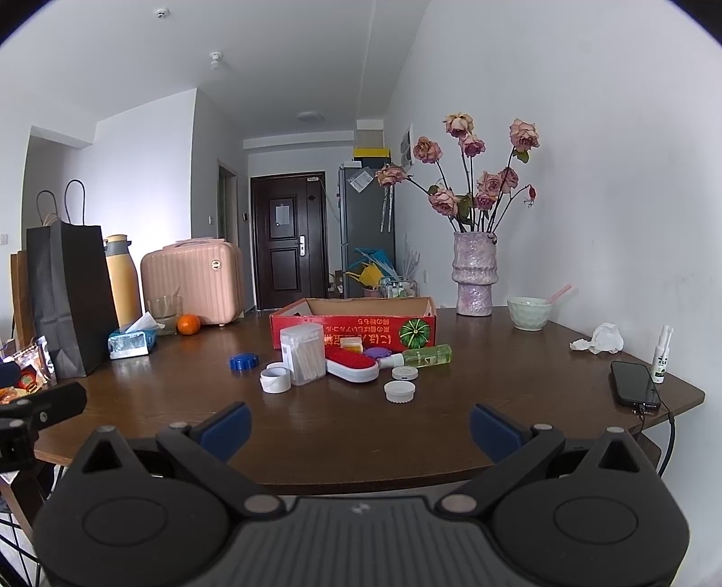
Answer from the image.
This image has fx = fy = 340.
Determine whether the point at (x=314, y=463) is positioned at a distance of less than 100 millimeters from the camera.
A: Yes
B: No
B
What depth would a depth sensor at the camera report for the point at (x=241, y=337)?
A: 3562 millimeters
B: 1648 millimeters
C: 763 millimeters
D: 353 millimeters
C
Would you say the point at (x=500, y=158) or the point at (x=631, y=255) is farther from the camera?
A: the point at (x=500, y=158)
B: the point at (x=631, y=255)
A
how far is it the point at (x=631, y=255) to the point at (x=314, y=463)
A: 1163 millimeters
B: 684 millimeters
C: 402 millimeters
B
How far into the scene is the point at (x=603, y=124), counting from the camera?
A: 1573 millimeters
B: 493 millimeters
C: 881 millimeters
B
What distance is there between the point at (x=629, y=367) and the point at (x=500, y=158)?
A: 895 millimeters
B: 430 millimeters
A
